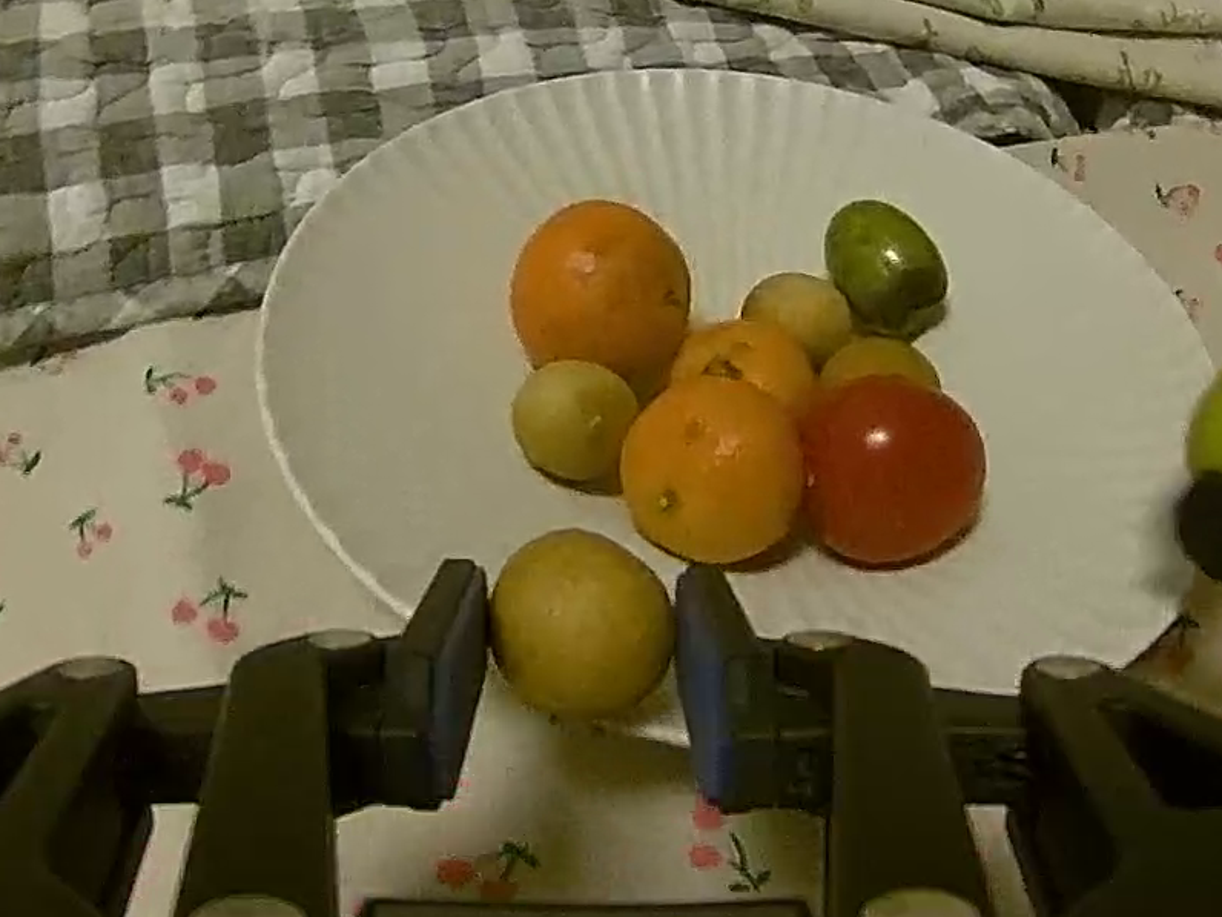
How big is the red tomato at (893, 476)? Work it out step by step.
Real size ≈ 3.7 cm
Edge pixels: (893, 377), (893, 564)
Size in the image = 564 − 377 = 187 px
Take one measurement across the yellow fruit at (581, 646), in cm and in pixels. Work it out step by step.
Real size ≈ 2.4 cm
Edge pixels: (581, 530), (581, 718)
Size in the image = 718 − 530 = 188 px
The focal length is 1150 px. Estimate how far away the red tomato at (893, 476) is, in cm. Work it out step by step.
Depth = focal length × real size / size in the image = 1150 × 3.7 / 187 = 22.8 cm
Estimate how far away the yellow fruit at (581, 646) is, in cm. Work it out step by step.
Depth = focal length × real size / size in the image = 1150 × 2.4 / 188 = 14.7 cm
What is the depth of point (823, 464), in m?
0.215
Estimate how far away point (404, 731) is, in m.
0.101
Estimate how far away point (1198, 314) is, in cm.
30.5
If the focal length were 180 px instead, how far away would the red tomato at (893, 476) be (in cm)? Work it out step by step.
Depth = focal length × real size / size in the image = 180 × 3.7 / 187 = 3.6 cm
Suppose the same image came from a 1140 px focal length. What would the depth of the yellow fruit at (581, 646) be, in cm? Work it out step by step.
Depth = focal length × real size / size in the image = 1140 × 2.4 / 188 = 14.6 cm
